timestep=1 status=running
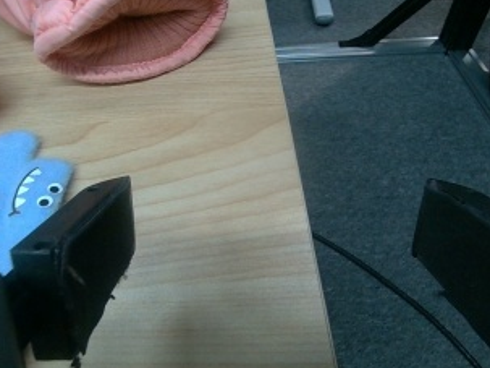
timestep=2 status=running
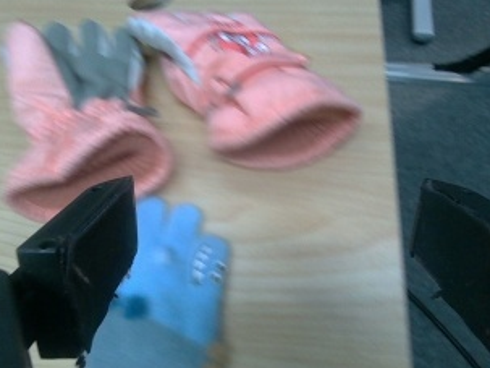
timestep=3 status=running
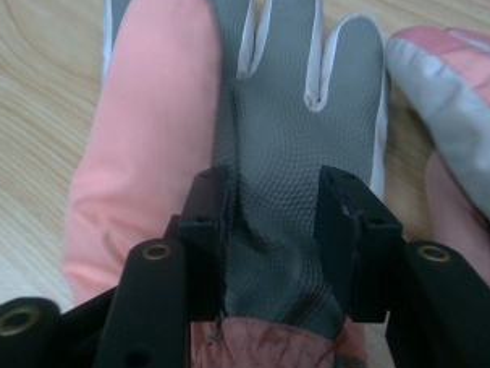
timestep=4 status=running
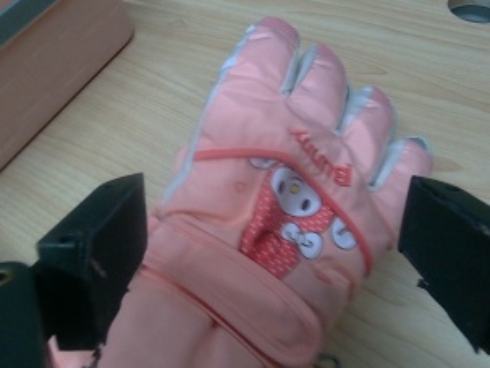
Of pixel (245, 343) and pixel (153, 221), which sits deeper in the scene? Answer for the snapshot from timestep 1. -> pixel (153, 221)
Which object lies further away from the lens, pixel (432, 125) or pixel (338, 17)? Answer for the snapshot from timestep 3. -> pixel (338, 17)
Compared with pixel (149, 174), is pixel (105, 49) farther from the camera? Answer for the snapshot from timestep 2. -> yes
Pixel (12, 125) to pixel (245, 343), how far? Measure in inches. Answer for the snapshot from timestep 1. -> approx. 6.2 inches
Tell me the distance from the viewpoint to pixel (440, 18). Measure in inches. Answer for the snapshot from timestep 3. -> approx. 6.6 inches
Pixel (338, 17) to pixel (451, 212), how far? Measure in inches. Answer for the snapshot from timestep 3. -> approx. 4.6 inches
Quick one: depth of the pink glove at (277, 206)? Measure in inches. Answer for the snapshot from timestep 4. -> approx. 5.2 inches
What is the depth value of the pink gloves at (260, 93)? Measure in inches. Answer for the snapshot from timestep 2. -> approx. 8.4 inches
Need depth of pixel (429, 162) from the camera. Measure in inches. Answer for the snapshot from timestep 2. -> approx. 38.9 inches
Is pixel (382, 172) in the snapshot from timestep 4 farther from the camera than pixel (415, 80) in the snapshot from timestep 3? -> yes
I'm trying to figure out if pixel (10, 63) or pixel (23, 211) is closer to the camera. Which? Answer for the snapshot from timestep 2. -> pixel (23, 211)
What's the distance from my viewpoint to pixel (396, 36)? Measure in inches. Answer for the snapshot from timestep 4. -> approx. 11.2 inches
